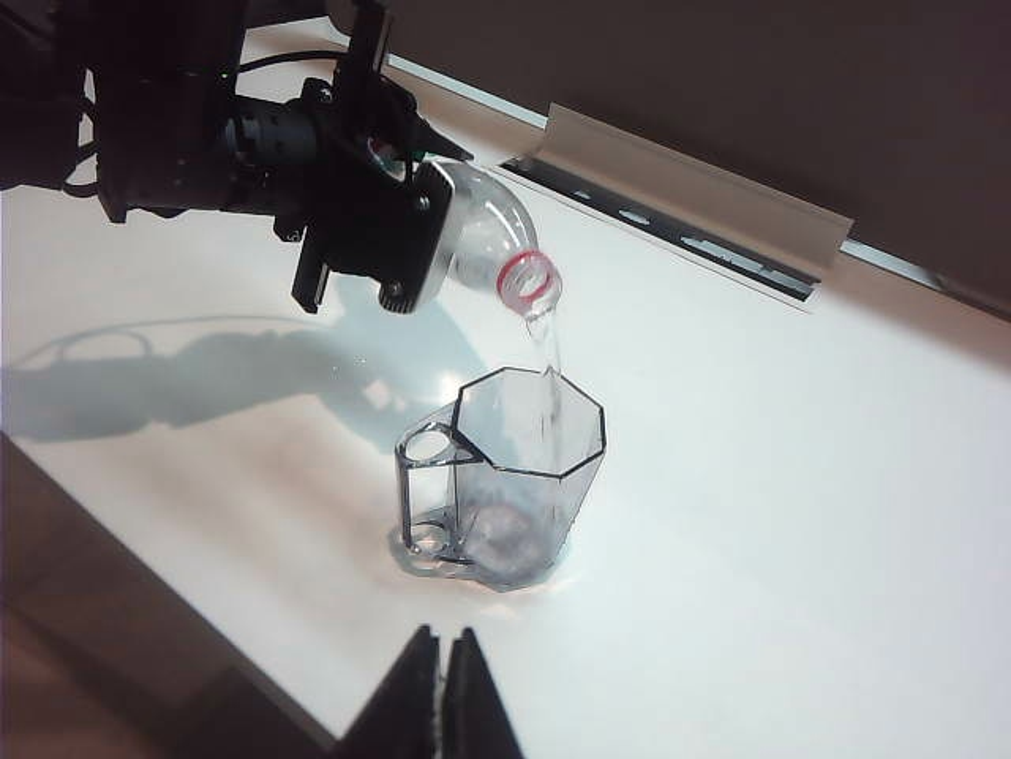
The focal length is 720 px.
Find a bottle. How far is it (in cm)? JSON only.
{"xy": [499, 260], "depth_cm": 36.0}
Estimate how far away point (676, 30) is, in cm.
77.8
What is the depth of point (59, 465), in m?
0.427
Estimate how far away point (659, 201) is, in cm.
84.0
